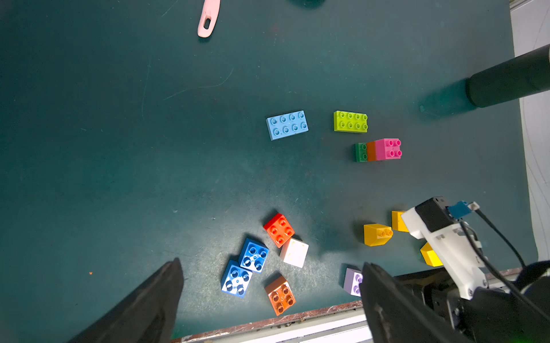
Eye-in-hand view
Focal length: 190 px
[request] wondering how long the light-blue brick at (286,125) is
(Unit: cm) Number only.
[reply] 6.3
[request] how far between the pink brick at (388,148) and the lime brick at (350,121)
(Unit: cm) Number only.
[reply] 7.2
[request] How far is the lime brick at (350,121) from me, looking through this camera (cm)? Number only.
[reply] 32.8
